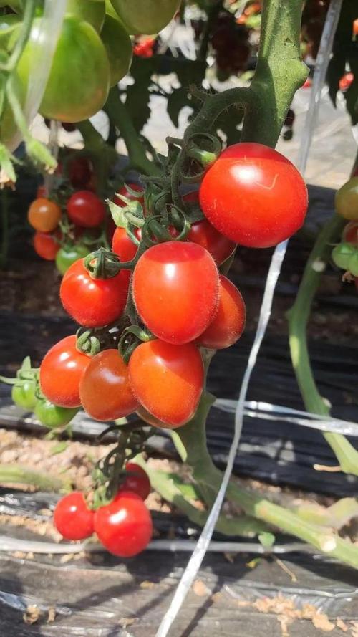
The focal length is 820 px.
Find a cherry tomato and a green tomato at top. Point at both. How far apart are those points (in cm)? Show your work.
Cherry tomato: pixel (254, 195), depth ≈ 25.4 cm
Green tomato at top: pixel (70, 72), depth ≈ 23.5 cm
Difference across the image ≈ 6.3 cm
Depth difference = 25.4 - 23.5 = 1.9 cm
Distance = √(difference across the image² + depth difference²) = √(6.3² + 1.9²) = 6.6 cm
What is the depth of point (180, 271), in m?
0.259
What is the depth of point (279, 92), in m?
0.275
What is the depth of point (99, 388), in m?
0.302
